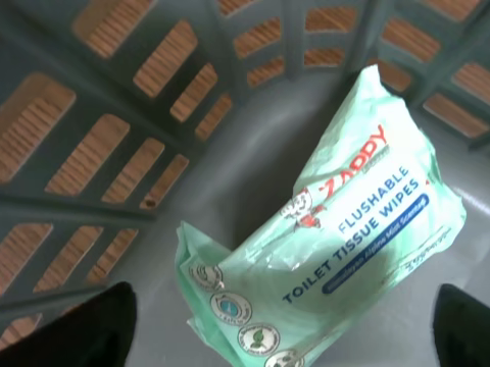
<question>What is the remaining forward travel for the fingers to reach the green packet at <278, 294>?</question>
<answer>Approximately 1.1 cm</answer>
